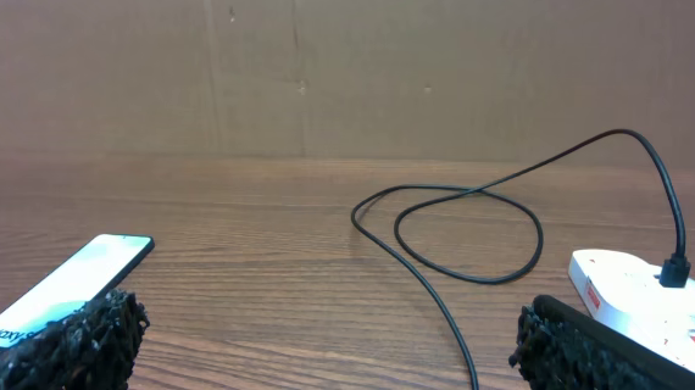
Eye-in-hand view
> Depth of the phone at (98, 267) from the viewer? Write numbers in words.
forty centimetres
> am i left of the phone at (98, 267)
no
